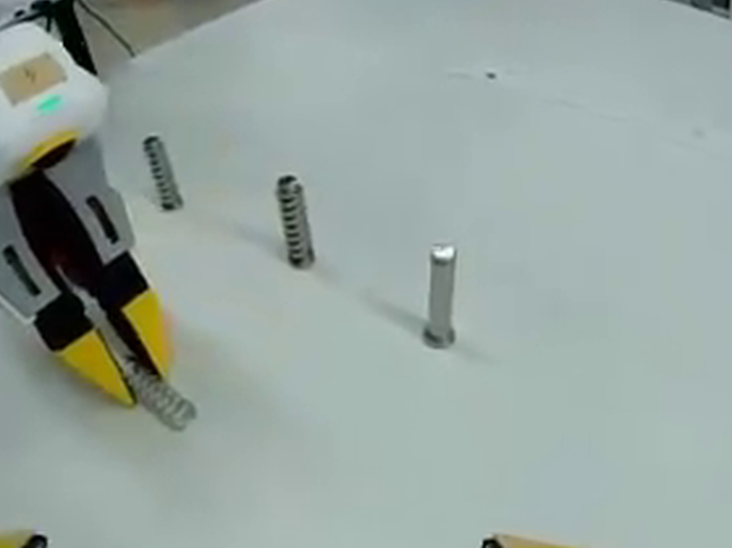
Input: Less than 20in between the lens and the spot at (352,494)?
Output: Yes.
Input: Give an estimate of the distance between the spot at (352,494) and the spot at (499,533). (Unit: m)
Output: Roughly 0.066m.
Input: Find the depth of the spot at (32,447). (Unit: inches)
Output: Roughly 9.5in.
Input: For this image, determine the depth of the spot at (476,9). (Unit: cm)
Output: Roughly 73.9cm.
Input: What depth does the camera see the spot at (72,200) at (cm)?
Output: Roughly 23.6cm.
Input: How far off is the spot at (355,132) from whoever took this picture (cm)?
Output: Roughly 46.3cm.
